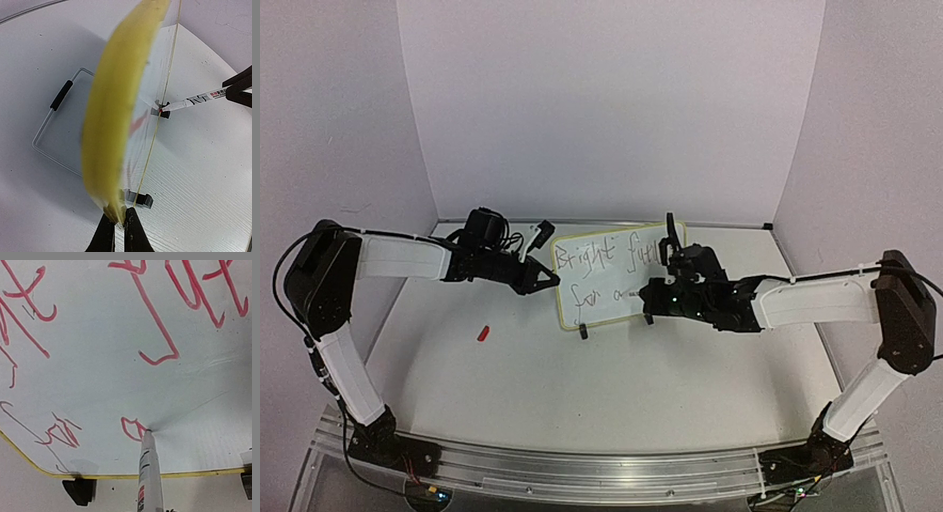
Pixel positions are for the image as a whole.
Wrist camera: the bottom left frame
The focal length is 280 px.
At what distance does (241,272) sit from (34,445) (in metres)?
0.20

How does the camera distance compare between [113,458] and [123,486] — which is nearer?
[113,458]

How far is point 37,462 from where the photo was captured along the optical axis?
0.25 metres

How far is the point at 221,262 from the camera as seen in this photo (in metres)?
0.09

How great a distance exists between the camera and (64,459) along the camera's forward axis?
228mm

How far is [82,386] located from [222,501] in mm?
144

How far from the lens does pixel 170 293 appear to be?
0.11m

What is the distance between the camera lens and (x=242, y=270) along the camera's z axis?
0.09 m

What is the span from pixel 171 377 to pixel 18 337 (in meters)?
0.09

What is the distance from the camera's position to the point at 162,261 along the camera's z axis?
98 millimetres

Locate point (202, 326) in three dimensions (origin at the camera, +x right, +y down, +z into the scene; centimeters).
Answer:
(3.3, -2.6, 11.4)

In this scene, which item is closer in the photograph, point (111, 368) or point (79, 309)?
point (79, 309)

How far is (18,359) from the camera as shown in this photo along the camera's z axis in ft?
0.51

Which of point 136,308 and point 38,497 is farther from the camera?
point 38,497

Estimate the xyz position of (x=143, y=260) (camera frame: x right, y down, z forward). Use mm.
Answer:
(6, -49, 100)

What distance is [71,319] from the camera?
0.13 meters

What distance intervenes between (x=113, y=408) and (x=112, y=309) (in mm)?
67
